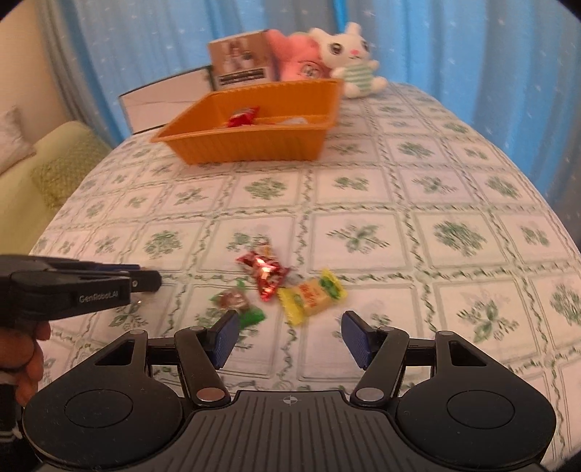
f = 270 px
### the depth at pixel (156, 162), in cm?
43.3 centimeters from the camera.

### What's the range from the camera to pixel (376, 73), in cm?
63.0 centimeters or so.

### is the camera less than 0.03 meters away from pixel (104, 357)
No

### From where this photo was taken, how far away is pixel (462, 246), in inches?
8.3 inches, roughly.

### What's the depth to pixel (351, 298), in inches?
I'd say 7.8 inches.

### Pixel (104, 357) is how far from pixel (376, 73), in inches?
I get 33.2 inches.

